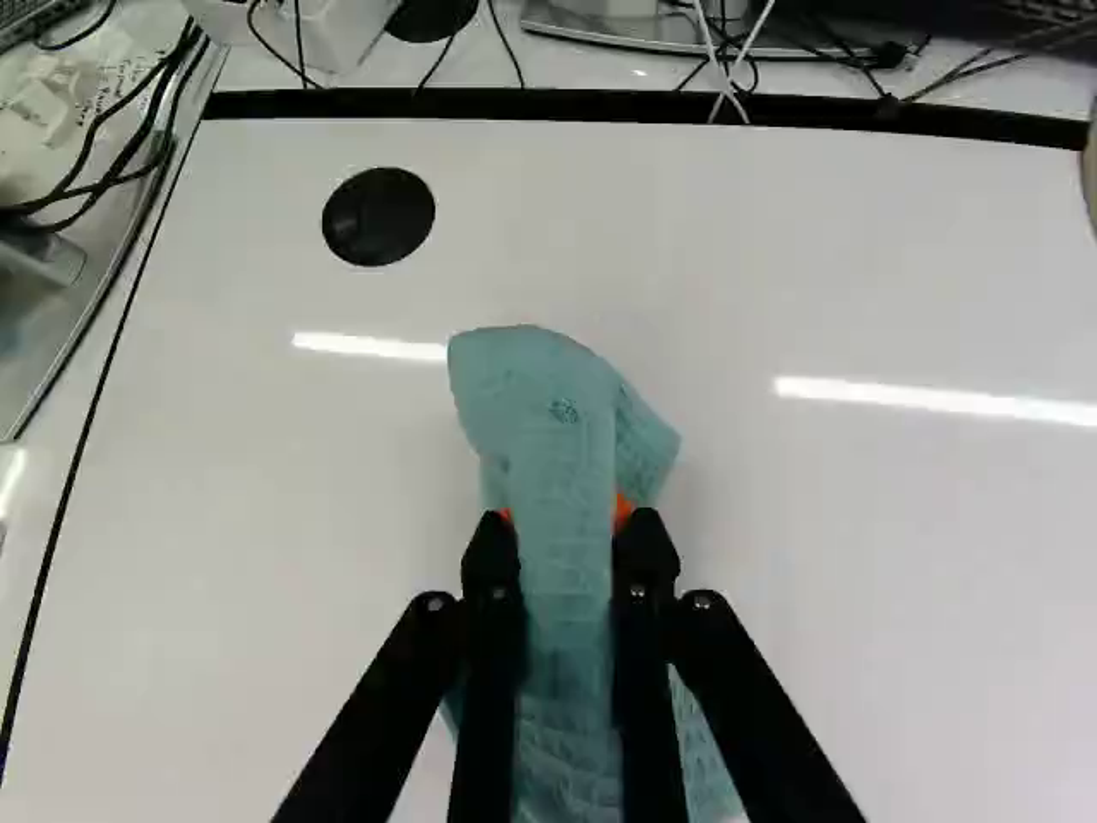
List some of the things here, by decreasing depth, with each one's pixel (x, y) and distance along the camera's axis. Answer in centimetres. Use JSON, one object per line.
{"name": "black cable", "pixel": [137, 139], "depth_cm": 39.2}
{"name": "black round disc", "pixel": [377, 216], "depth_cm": 31.7}

